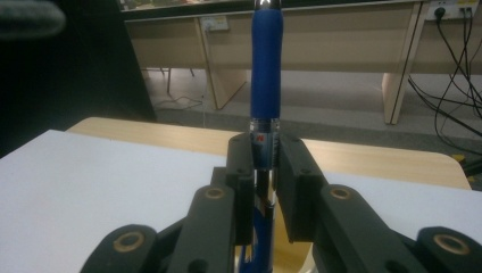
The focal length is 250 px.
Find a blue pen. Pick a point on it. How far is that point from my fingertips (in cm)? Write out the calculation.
Where the fingertips would meet: at (260, 151), depth ≈ 11.2 cm
Blue pen: at (255, 262), depth ≈ 9.4 cm
Ahead = object depth - fingertip depth = 9.4 - 11.2 = -1.8 cm
Right of the fingertips ≈ -0.3 cm
Down from the fingertips ≈ 4.1 cm
Straight-line distance = √(ahead² + right² + down²) = √((-1.8)² + (-0.3)² + 4.1²) = 4.5 cm
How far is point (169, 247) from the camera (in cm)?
6.4
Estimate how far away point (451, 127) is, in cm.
140.8
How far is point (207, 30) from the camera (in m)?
1.506
